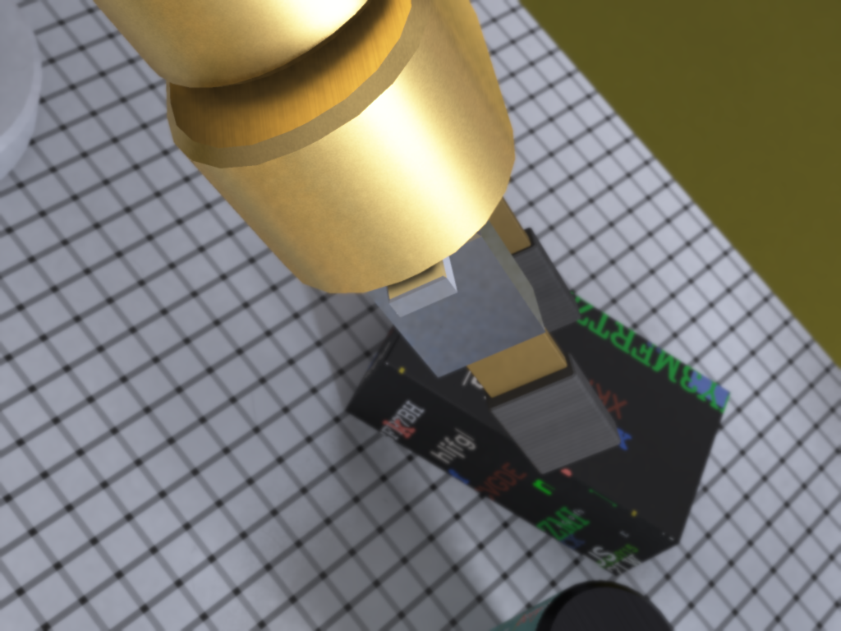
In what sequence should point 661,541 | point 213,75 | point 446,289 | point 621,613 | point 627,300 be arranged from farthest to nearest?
point 627,300
point 661,541
point 621,613
point 446,289
point 213,75

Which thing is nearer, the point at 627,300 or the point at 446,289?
the point at 446,289

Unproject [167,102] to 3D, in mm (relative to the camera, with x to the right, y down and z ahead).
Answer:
(-47, -40, 225)

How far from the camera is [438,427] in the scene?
22.38 inches

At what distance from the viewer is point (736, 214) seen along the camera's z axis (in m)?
1.64

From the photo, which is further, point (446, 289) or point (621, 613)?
point (621, 613)

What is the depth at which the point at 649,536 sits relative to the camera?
56.4 centimetres

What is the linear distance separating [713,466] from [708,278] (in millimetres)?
122

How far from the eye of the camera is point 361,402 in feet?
1.91

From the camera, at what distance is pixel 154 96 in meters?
0.64

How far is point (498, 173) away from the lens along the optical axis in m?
0.23

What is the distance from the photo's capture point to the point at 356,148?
20.4 centimetres

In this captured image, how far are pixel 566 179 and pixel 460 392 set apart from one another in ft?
0.70

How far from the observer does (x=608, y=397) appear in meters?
0.58

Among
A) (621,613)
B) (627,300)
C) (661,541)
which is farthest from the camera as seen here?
(627,300)

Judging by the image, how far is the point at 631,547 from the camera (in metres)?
0.58

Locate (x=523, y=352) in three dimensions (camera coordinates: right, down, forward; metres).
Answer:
(0.025, 0.009, 0.290)

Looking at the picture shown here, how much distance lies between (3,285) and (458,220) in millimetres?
393

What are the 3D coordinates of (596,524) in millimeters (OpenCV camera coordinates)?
(85, 100, 576)

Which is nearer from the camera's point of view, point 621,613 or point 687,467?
point 621,613

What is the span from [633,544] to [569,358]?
301 mm

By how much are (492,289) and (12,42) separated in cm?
41.0
